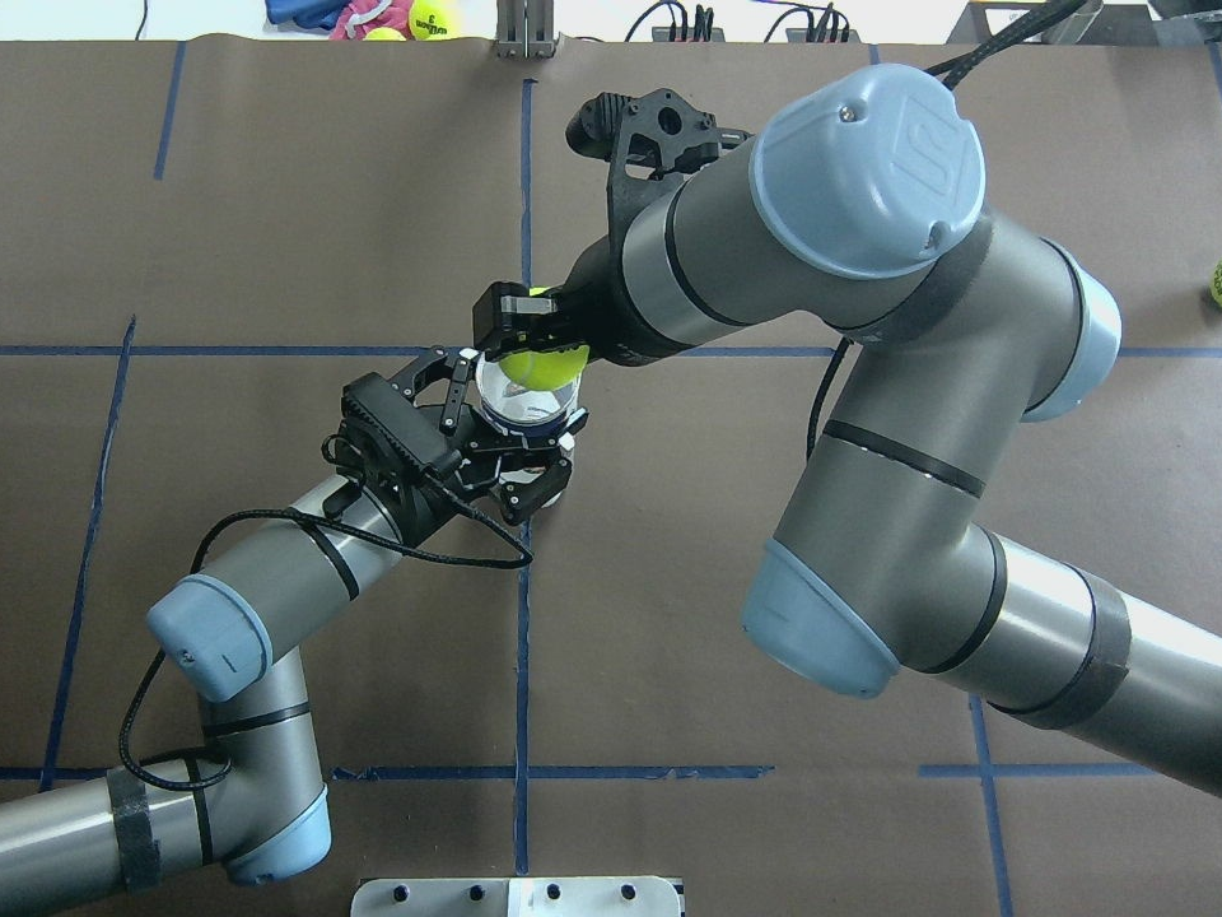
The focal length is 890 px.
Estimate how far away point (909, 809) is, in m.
0.749
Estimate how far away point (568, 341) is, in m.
0.524
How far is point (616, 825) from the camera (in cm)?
74.1
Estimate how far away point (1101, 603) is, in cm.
40.7
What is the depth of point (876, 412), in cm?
38.9
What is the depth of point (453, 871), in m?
0.727
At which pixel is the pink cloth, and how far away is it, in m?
(397, 17), 1.146 m
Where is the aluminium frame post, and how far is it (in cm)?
(525, 31), 99.4 cm
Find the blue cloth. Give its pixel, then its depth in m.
(325, 13), 1.169 m
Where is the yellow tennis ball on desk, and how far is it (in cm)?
(429, 19), 111.6 cm
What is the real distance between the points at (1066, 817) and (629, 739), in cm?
37.2
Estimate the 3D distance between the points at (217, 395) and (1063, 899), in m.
0.872
